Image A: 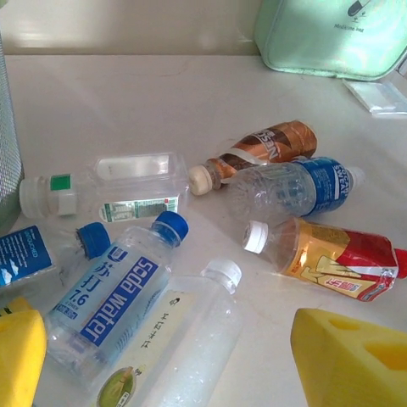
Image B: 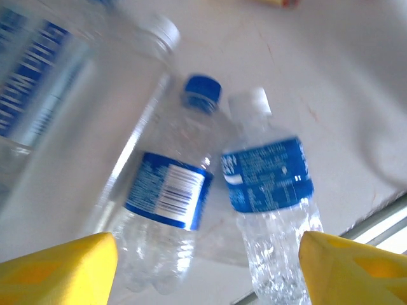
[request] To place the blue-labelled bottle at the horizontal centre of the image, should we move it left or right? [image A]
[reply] Right
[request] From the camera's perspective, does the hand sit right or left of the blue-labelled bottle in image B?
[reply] Left
